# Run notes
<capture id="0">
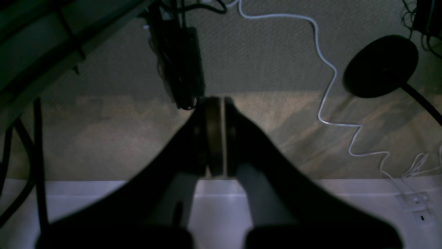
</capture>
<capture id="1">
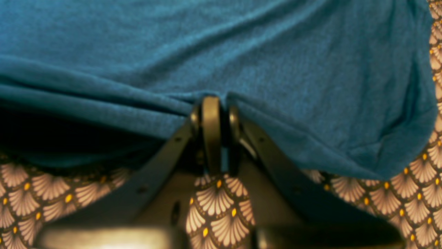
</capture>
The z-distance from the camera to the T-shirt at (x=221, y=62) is 0.19 m.
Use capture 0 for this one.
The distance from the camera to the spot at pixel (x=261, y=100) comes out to 0.72 m.
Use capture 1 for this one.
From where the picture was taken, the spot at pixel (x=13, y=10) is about 0.19 m away.
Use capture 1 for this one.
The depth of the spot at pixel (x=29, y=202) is 0.15 m.
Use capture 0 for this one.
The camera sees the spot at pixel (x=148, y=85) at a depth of 0.67 m.
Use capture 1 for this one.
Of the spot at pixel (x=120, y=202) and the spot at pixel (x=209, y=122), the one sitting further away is the spot at pixel (x=209, y=122).
